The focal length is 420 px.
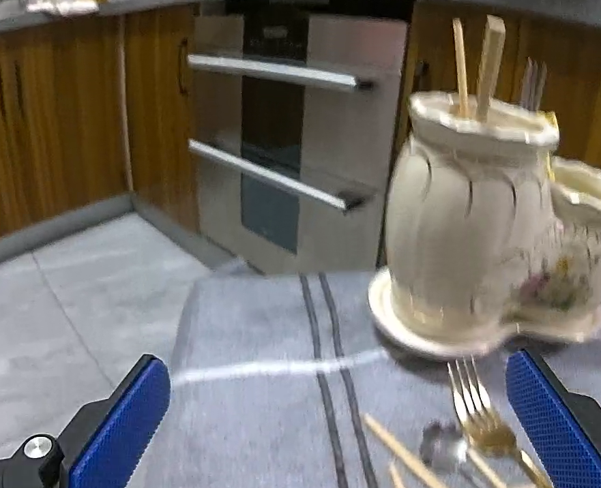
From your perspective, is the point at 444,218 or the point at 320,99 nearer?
the point at 444,218

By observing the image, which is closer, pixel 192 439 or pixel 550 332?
pixel 192 439

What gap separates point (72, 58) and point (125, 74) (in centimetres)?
20.2

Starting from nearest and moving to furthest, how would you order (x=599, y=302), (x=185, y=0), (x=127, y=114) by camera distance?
1. (x=599, y=302)
2. (x=185, y=0)
3. (x=127, y=114)

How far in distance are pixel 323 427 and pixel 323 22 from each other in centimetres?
65.2

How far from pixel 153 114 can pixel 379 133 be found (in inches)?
31.68

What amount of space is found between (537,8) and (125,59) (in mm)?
1240

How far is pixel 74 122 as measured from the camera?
3.953 feet

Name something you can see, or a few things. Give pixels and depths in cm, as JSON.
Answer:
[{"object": "two-pot ceramic holder", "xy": [466, 225], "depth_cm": 19.5}, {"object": "grey striped cloth", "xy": [265, 470], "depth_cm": 18.5}, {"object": "gold fork", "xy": [483, 418], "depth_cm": 20.9}, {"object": "silver spoon", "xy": [442, 439], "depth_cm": 19.7}]

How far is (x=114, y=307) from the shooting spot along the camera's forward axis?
1049mm

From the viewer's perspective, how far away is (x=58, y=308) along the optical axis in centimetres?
102.4

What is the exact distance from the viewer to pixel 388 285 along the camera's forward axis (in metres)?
0.290

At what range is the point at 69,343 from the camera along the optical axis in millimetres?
913

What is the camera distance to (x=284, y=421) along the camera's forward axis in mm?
212

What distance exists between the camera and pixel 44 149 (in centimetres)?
116.1

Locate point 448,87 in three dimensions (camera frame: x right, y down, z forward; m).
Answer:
(0.207, -0.224, 0.543)

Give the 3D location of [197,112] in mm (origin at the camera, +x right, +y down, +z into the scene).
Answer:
(-264, -330, 1003)

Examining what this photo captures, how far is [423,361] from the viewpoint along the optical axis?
0.834 feet
